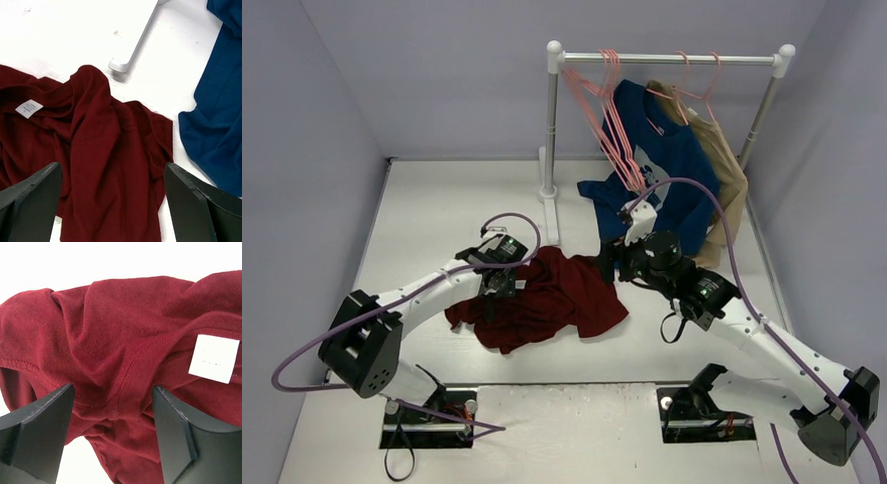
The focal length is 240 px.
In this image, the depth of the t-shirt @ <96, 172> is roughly 30.7 centimetres.
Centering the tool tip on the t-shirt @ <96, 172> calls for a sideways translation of 2.0 centimetres left.
